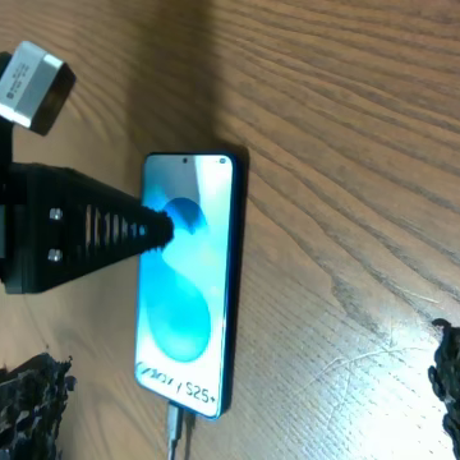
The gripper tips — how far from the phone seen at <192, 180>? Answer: Around 169 millimetres
